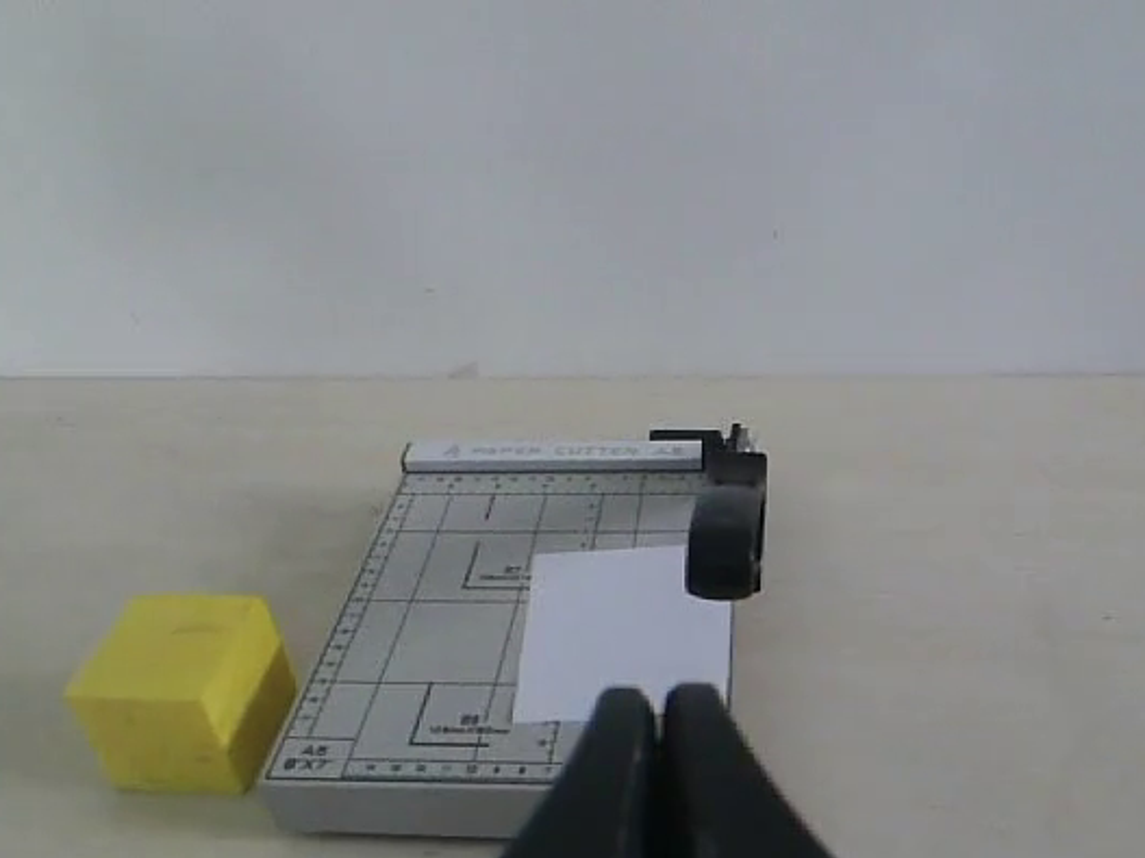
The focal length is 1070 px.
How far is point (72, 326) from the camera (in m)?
0.745
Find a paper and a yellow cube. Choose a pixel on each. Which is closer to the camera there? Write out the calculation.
Paper: at (615, 620), depth ≈ 48.2 cm
Yellow cube: at (181, 696), depth ≈ 43.2 cm
Comparison: 43.2 < 48.2
Closer to the camera: yellow cube
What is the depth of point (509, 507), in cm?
55.4
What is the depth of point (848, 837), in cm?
42.9
